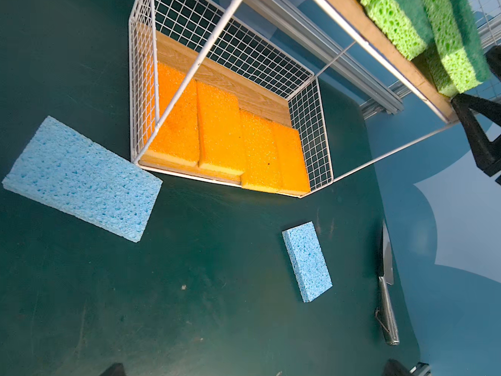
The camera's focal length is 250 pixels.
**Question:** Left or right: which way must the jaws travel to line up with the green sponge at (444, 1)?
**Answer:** Right

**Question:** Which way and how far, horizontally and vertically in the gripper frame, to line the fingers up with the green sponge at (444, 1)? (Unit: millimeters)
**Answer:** Right by 140 millimeters, up by 138 millimeters

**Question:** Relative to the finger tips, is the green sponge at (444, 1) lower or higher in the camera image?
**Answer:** Higher

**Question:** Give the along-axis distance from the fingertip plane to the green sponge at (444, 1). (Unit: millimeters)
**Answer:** Approximately 175 millimeters

